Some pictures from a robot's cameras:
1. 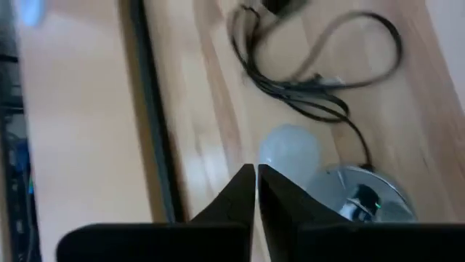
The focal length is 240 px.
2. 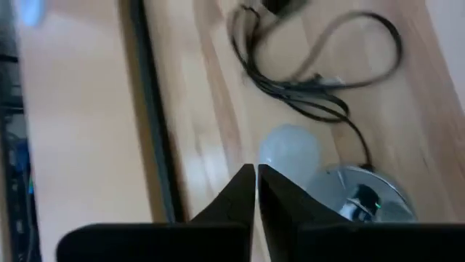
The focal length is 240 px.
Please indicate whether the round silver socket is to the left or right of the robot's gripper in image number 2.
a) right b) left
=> a
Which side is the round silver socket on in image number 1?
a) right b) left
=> a
